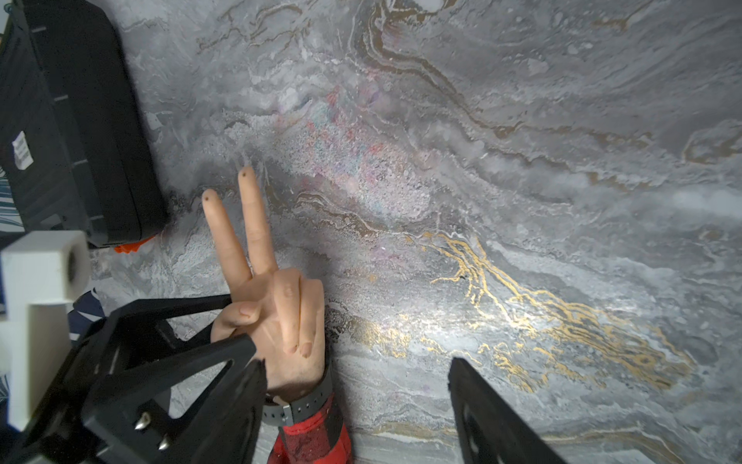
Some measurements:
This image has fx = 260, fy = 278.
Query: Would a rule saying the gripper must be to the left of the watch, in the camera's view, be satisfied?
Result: No.
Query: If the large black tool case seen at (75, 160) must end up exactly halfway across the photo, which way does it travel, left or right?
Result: Right.
